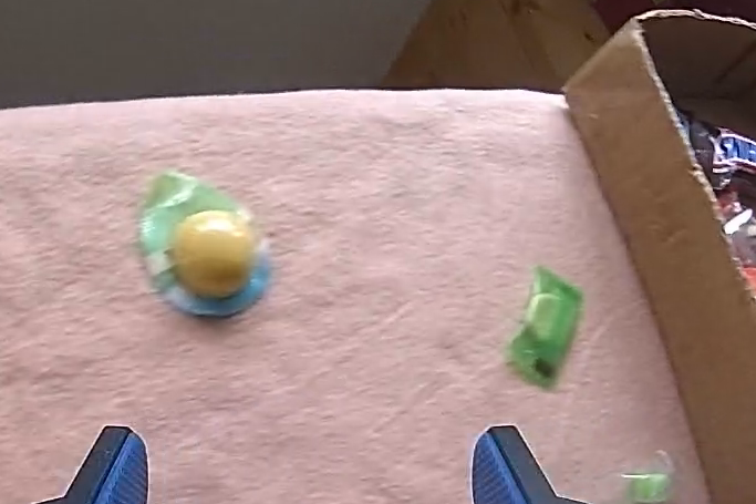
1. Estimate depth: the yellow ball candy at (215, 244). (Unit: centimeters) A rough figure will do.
21 cm
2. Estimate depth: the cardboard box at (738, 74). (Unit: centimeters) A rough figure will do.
34 cm
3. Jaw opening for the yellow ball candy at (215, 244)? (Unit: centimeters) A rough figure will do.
3 cm
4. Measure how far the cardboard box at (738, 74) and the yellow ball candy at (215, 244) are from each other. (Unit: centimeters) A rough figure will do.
33 cm
